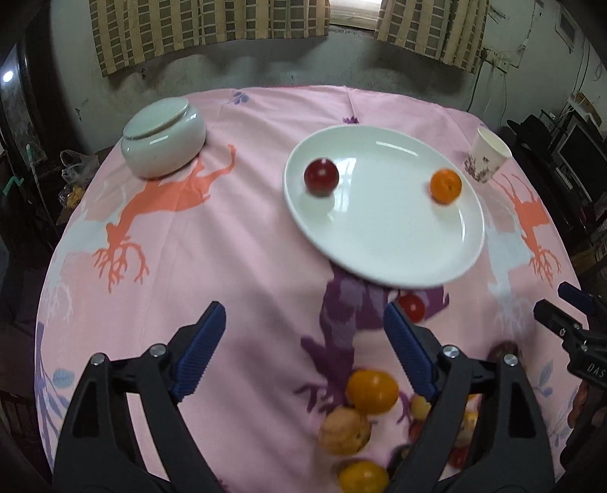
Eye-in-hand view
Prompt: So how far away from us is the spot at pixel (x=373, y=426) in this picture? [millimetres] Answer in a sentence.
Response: I'd say 146mm.

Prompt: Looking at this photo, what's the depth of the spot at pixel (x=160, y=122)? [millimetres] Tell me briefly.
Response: About 234mm.

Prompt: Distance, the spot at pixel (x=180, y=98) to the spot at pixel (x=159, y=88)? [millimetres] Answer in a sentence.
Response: My estimate is 748mm.

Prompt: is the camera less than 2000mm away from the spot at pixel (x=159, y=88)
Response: Yes

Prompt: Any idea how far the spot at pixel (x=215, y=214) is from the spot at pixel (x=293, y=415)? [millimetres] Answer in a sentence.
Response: They're about 219mm apart.

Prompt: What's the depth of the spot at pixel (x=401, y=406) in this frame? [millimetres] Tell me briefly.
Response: About 155mm.

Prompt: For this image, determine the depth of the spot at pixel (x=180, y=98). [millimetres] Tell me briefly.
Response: Somewhere near 268mm.

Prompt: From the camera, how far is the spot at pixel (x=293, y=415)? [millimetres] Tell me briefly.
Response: 152mm, roughly.

